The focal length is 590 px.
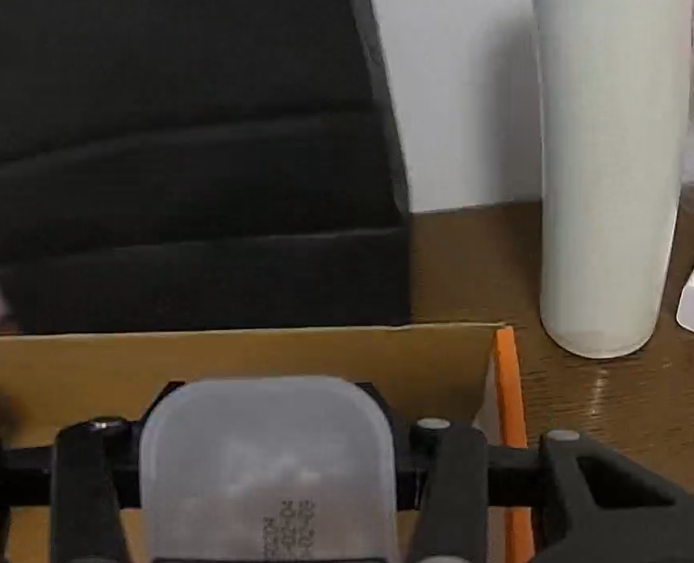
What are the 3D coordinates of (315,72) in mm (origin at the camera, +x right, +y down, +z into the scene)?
(-12, -84, 233)

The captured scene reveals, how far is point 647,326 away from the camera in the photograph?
263 millimetres

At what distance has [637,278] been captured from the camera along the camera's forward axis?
242mm

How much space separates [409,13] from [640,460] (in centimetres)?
26.2

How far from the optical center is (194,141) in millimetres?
262

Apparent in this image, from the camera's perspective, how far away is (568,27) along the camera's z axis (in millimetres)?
188

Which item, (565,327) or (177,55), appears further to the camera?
(565,327)

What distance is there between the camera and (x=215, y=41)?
22.9 centimetres

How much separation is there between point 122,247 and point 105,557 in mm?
272

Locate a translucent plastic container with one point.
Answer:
[269, 470]

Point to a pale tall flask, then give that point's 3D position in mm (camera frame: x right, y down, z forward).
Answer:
(612, 123), at (99, -56, 201)

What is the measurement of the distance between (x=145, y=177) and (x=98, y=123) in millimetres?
35

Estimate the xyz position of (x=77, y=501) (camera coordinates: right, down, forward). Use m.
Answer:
(-0.034, 0.029, 0.069)

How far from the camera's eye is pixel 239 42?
0.229 meters

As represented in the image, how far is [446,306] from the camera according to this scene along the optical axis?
1.069ft

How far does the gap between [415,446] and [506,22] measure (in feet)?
0.958

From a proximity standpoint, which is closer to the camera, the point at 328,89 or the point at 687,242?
the point at 328,89

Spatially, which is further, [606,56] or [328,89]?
[328,89]

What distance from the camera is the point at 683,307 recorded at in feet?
0.888
